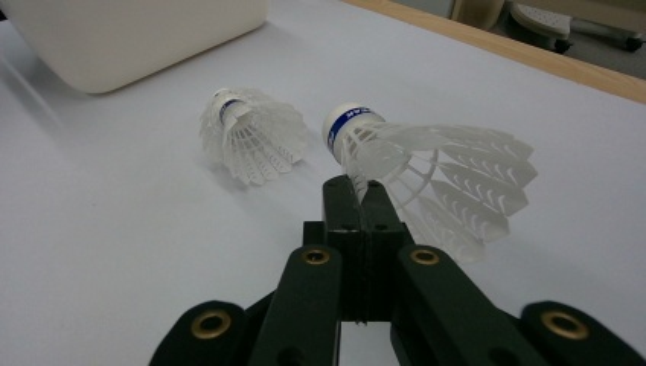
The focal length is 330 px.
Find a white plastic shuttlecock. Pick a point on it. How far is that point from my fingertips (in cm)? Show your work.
Where the fingertips would meet: at (348, 201), depth ≈ 11.2 cm
White plastic shuttlecock: at (454, 171), depth ≈ 12.6 cm
Ahead = object depth - fingertip depth = 12.6 - 11.2 = 1.4 cm
Right of the fingertips ≈ 4.1 cm
Down from the fingertips ≈ -1.1 cm
Distance = √(ahead² + right² + down²) = √(1.4² + 4.1² + (-1.1)²) = 4.5 cm
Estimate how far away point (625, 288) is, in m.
0.190
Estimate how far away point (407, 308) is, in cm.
6.9
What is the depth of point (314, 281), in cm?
6.5
